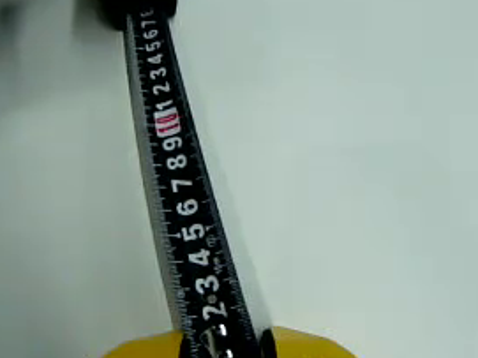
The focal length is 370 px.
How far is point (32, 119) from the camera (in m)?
0.179
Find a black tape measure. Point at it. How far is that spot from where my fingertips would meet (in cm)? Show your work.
Where the fingertips would meet: pixel (240, 326), depth: about 12.5 cm
Black tape measure: pixel (198, 270), depth: about 12.3 cm
Ahead = object depth - fingertip depth = 12.3 - 12.5 = -0.2 cm
Right of the fingertips: about -1.5 cm
Down from the fingertips: about -2.3 cm
Straight-line distance = sqrt(ahead^2 + right^2 + down^2) = sqrt((-0.2)^2 + (-1.5)^2 + (-2.3)^2) = 2.8 cm
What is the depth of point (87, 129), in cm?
17.3
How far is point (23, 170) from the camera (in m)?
0.164
